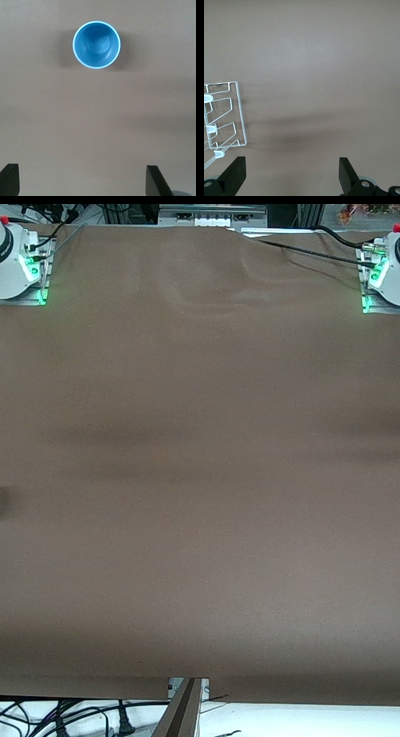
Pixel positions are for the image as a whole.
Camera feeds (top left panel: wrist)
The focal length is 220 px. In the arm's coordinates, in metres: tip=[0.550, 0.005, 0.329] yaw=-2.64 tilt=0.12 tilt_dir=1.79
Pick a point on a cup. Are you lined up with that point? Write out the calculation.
Cup: pixel (97, 44)
Spot straight below the gripper: (97, 83)
Offset right in the image ≈ 0.001 m
Offset up in the image ≈ 0.083 m
Image right, in the arm's axes = (cos(yaw), sin(yaw)) = (cos(-2.64), sin(-2.64)) = (-0.877, -0.481)
Image up, in the arm's axes = (-sin(yaw), cos(yaw)) = (0.481, -0.877)
Move = offset right × image right + offset up × image up = 0.001 × (-0.877, -0.481) + 0.083 × (0.481, -0.877) = (0.039, -0.073) m
New position = tip + move = (0.550, 0.005) + (0.039, -0.073) = (0.589, -0.068) m
Length of the move = √(0.039² + (-0.073)²) = 0.083 m
Lined up (within 0.02 m)? 0.083 ≥ 0.02, so no
